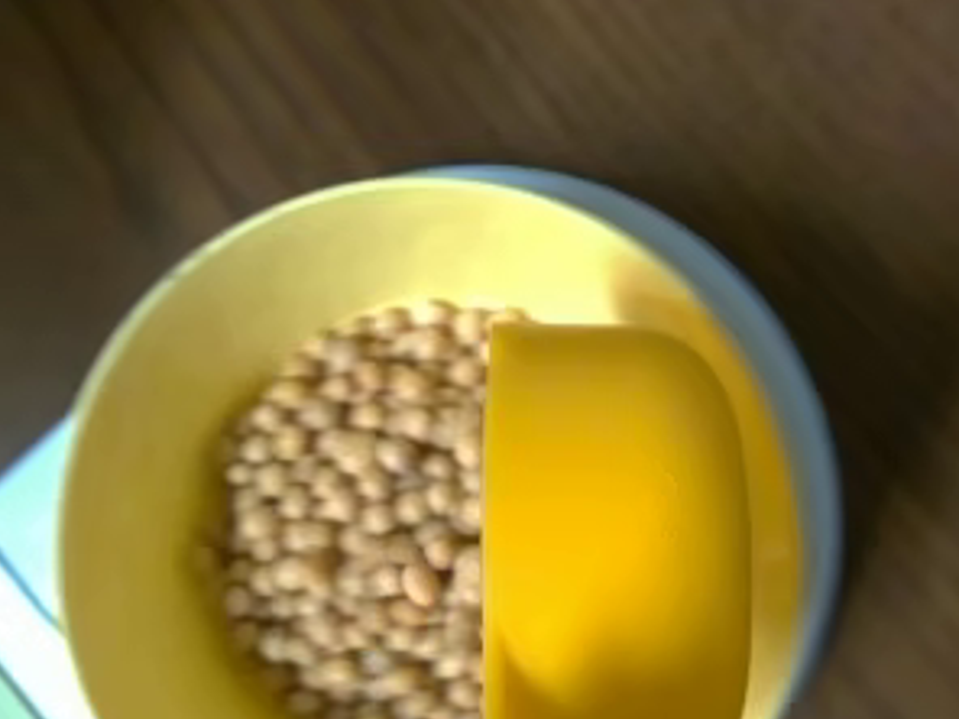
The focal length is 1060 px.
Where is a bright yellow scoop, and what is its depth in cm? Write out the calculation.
Location: (620, 539)
Edge pixels: (487, 566), (750, 566)
Size in the image = 750 - 487 = 263 px
Actual size ≈ 2.9 cm
Distance = focal length × actual size / size in the image = 1060 × 2.9 / 263 = 11.7 cm
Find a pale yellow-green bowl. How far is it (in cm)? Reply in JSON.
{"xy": [403, 238], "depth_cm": 17.3}
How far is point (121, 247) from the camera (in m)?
0.252
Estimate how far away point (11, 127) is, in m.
0.254
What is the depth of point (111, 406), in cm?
17.1
